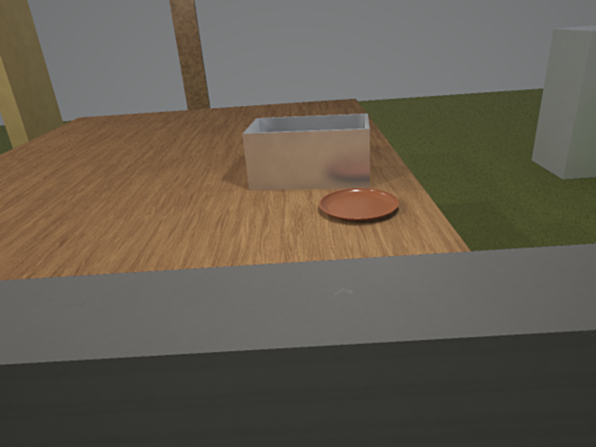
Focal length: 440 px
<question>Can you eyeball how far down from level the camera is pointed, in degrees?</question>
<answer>approx. 25 deg</answer>
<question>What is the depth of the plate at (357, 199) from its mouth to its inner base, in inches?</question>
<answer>approx. 0.4 inches</answer>
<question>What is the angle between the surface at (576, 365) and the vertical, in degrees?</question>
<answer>approx. 0 deg</answer>
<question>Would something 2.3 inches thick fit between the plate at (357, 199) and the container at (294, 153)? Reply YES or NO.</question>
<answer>NO</answer>
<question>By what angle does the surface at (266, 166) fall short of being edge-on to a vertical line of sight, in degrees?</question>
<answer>approx. 0 deg</answer>
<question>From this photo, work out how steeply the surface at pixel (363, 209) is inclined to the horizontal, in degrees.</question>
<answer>approx. 0 deg</answer>
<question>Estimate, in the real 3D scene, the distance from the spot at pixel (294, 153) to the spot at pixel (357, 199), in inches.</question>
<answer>approx. 6.2 inches</answer>
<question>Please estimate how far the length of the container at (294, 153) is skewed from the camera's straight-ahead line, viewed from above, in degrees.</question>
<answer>approx. 82 deg</answer>
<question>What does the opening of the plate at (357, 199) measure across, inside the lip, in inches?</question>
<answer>approx. 5.4 inches</answer>
